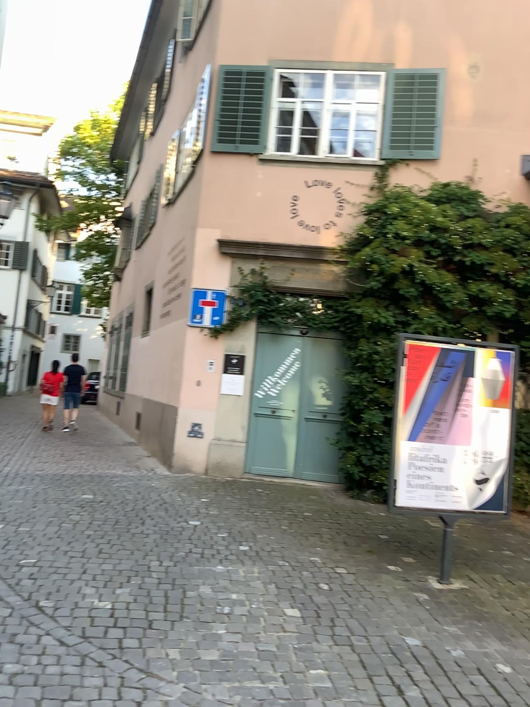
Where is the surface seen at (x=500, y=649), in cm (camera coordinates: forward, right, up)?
(350, 140, -181)

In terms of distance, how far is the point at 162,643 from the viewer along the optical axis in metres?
3.13

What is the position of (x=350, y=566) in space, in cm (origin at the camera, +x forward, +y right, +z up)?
(470, 69, -176)

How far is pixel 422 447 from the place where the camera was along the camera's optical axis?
469cm

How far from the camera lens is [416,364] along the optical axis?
472cm

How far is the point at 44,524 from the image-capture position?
16.0 ft

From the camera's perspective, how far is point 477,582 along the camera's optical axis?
456cm

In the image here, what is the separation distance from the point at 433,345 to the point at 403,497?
48.6 inches

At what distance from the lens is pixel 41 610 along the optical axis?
133 inches

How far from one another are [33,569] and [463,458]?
3.29m

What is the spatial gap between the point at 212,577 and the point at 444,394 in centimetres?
227

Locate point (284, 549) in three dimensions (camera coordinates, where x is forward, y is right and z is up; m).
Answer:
(4.93, 0.17, -1.71)

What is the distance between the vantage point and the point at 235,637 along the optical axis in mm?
3285

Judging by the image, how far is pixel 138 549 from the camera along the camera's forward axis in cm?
455

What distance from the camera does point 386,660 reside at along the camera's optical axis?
3244 millimetres
